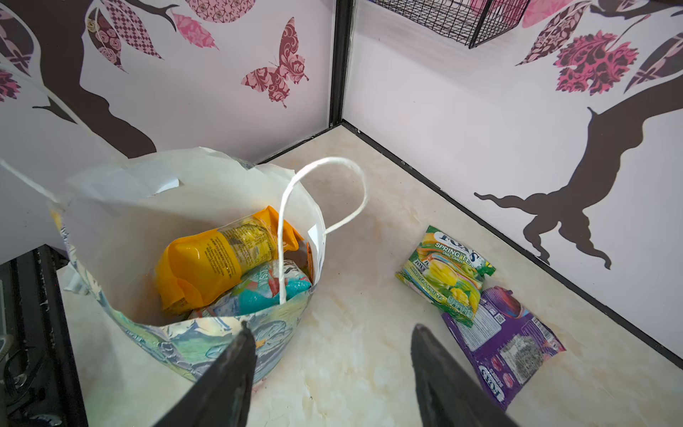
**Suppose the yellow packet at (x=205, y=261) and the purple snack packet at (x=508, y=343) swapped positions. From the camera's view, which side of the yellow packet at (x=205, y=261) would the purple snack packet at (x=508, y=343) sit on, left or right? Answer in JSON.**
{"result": "left"}

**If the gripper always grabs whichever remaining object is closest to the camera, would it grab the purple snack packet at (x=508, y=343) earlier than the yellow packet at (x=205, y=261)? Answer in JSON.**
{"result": "no"}

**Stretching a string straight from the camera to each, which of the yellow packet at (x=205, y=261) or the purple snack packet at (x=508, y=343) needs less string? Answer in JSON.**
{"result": "the yellow packet"}

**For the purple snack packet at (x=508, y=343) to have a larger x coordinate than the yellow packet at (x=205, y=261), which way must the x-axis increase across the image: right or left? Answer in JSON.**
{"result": "right"}

